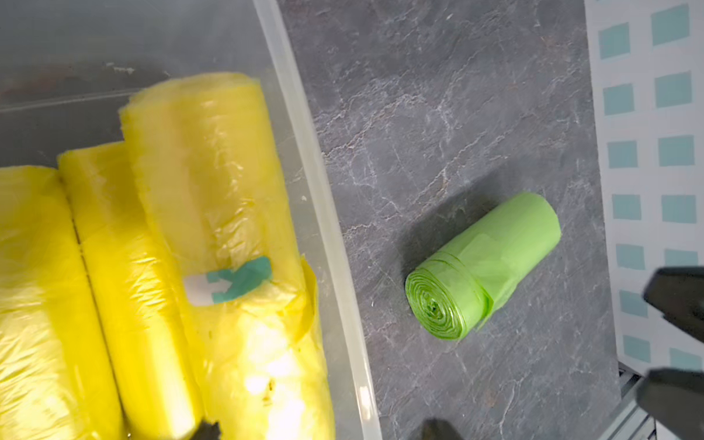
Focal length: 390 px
[INFO] depth at point <623, 201>: 50.6 cm
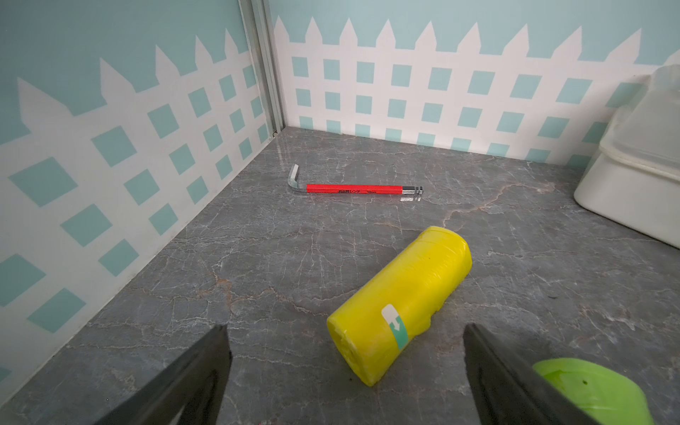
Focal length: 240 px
[INFO] depth at point <213, 350>: 8.3 cm
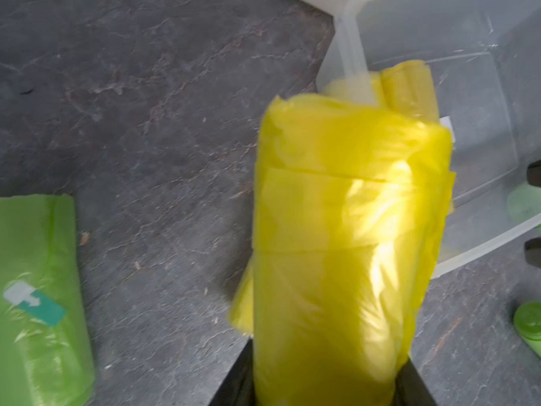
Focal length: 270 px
[INFO] depth at point <30, 377>: 17.4 cm
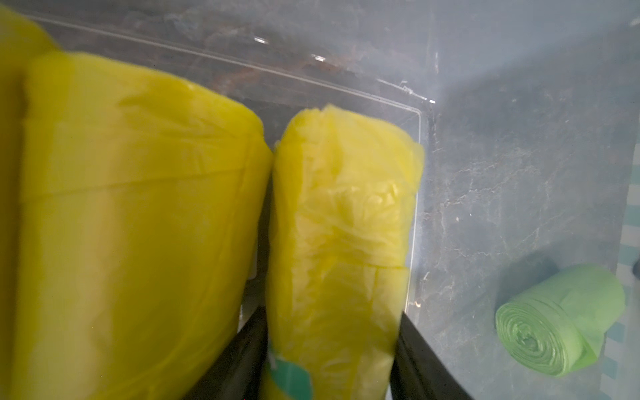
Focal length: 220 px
[INFO] depth at point <260, 105>: 10.7 cm
